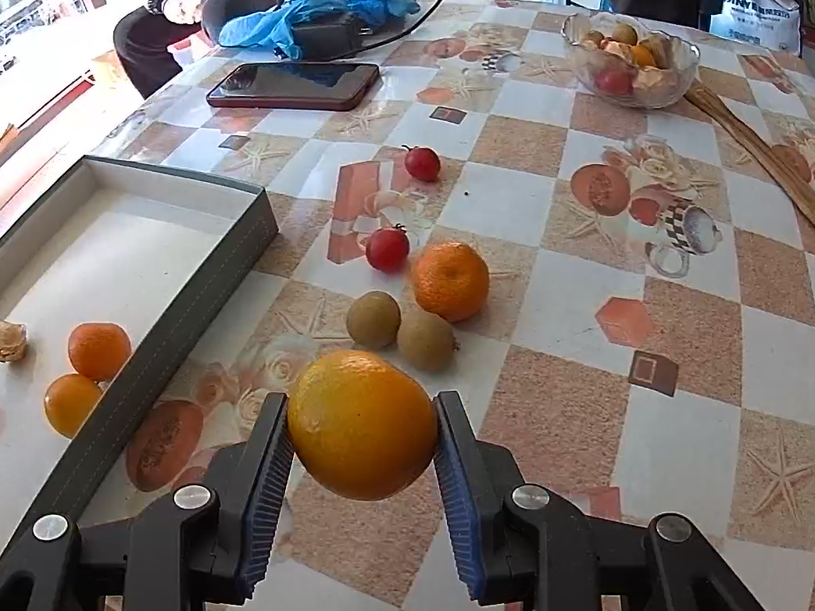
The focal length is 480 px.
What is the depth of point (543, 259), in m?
0.25
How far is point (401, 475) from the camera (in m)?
0.10
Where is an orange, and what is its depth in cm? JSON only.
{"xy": [363, 426], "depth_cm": 9.9}
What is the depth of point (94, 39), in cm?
168.6
